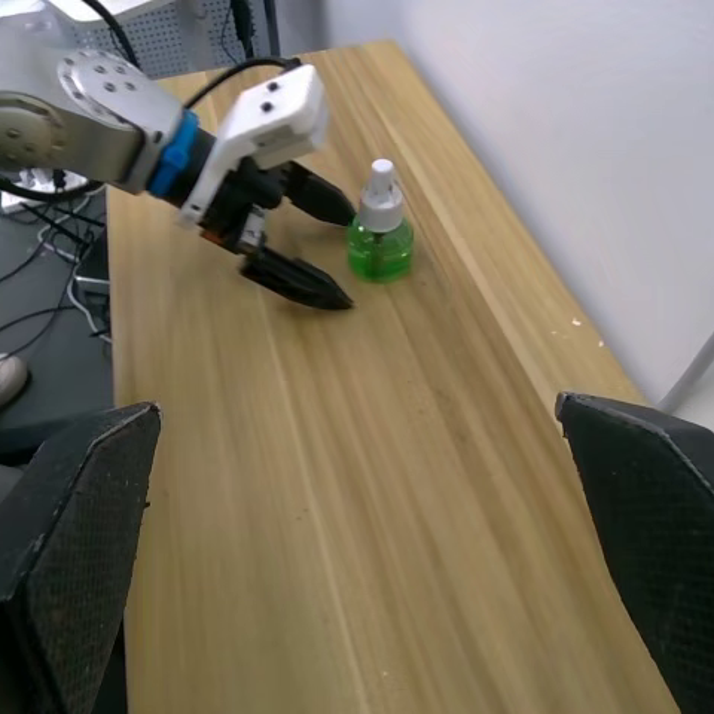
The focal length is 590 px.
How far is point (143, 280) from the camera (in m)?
0.390
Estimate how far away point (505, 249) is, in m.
0.399
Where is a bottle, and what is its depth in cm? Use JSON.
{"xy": [380, 234], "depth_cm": 36.4}
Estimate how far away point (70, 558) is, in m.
0.066
